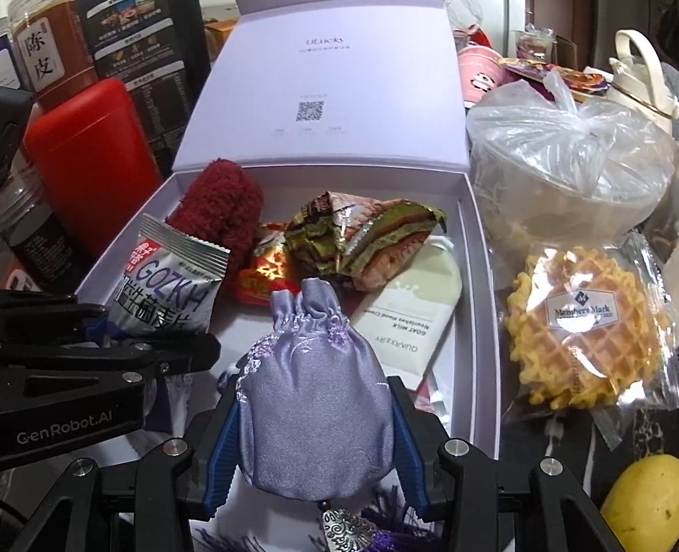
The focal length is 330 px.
Measured from the camera, the point at x=204, y=546 is 0.108 m away.
Relative to the camera, the point at x=377, y=175 is deeper than the point at x=323, y=462 by 0.124 m.
In camera coordinates, the point at x=487, y=396 has a depth of 0.108 m.
Looking through the camera, the point at x=335, y=306 is about 0.116 m away.
The distance from the camera to the point at x=466, y=53 is 0.346 m.
In camera coordinates, the point at x=201, y=27 has a depth of 0.230 m.
As the crow flies, the point at x=323, y=462 to the point at x=335, y=306 is 0.053 m.
